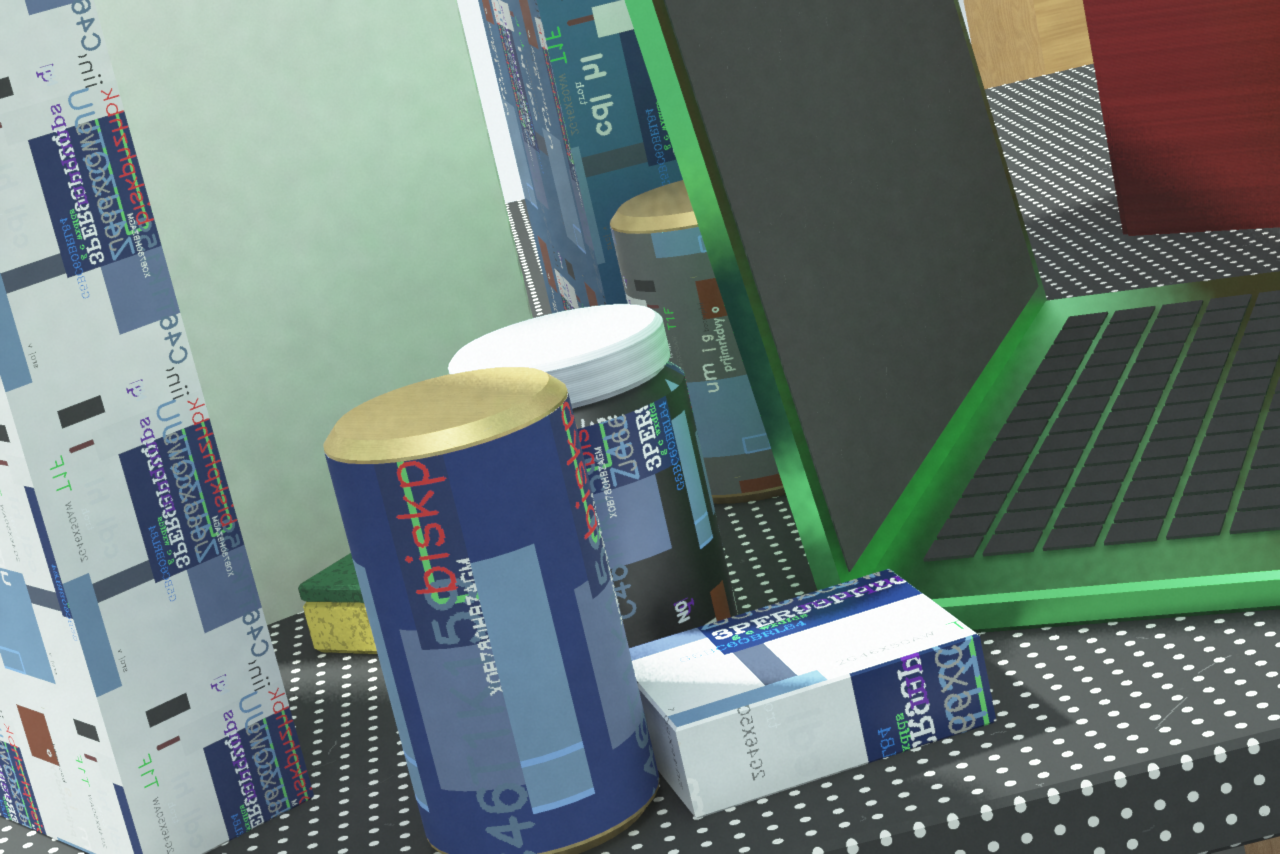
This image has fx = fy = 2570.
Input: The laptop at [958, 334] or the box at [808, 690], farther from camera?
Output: the laptop
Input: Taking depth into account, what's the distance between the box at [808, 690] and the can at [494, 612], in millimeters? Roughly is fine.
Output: 90 mm
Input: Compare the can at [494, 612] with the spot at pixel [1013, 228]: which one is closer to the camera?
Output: the can at [494, 612]
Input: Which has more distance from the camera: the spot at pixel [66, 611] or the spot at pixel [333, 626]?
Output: the spot at pixel [333, 626]
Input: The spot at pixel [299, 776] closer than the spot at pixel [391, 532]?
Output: no
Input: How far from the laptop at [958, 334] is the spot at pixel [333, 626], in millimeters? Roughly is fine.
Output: 253 mm
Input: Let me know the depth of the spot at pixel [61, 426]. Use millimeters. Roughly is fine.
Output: 700 mm
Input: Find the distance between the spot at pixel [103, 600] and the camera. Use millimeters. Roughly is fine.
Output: 712 mm
